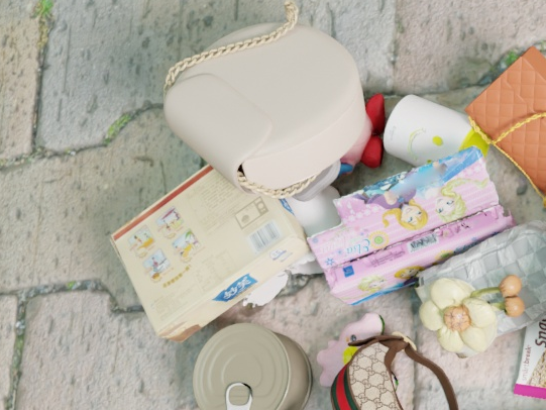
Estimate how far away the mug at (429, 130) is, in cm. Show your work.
Edges: (387, 115), (486, 153)
Physical span ≈ 12.9 cm
Span in the image = √((486 − 387)² + (153 − 115)²) = 106 px
Focal length ≈ 930 px
Depth = focal length × physical span ÷ span in the image = 930 × 12.9 ÷ 106 = 113.2 cm
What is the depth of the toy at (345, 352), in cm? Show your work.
Edges: (319, 381), (383, 319)
Physical span ≈ 10.7 cm
Span in the image = √((383 − 319)² + (381 − 319)²) = 89 px
Depth = focal length × physical span ÷ span in the image = 930 × 10.7 ÷ 89 = 111.8 cm
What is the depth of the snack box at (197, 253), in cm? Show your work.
Edges: (139, 300), (280, 201)
Physical span ≈ 20.8 cm
Span in the image = √((280 − 139)² + (300 − 201)²) = 172 px
Depth = focal length × physical span ÷ span in the image = 930 × 20.8 ÷ 172 = 112.5 cm
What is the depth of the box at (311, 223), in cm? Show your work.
Edges: (334, 188), (243, 304)
Physical span ≈ 18.4 cm
Span in the image = √((334 − 243)² + (304 − 188)²) = 147 px
Depth = focal length × physical span ÷ span in the image = 930 × 18.4 ÷ 147 = 116.4 cm
